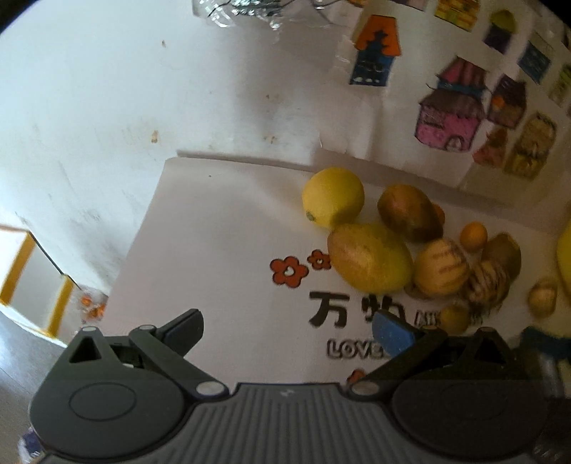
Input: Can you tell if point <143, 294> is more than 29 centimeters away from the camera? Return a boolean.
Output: false
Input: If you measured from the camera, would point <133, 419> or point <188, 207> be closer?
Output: point <133, 419>
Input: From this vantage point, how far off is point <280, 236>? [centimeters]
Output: roughly 24.7 centimeters
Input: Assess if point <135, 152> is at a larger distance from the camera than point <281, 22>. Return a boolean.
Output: true
